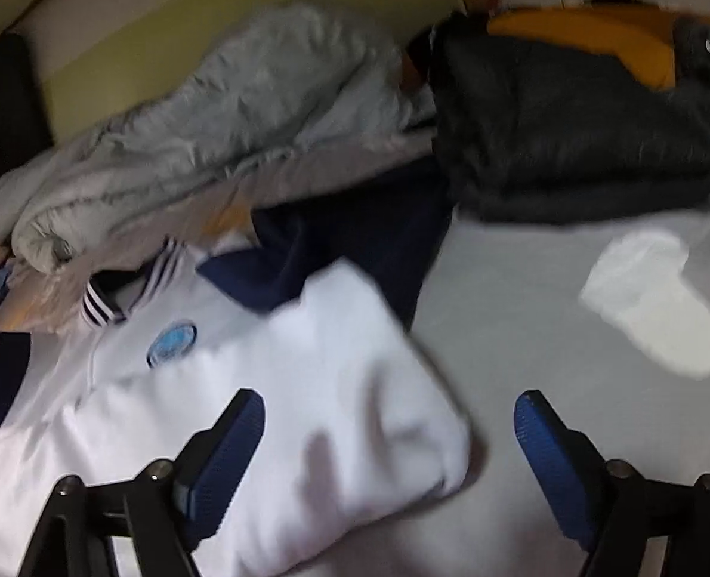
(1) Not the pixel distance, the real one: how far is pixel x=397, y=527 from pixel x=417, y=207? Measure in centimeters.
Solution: 28.5
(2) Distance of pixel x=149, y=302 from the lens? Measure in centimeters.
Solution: 38.5
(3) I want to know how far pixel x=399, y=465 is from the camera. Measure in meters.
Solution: 0.131
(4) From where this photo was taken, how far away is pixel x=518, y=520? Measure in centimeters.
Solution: 12.7
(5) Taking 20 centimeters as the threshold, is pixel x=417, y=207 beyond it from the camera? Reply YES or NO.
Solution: YES
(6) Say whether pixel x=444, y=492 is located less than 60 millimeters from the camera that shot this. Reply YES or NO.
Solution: NO
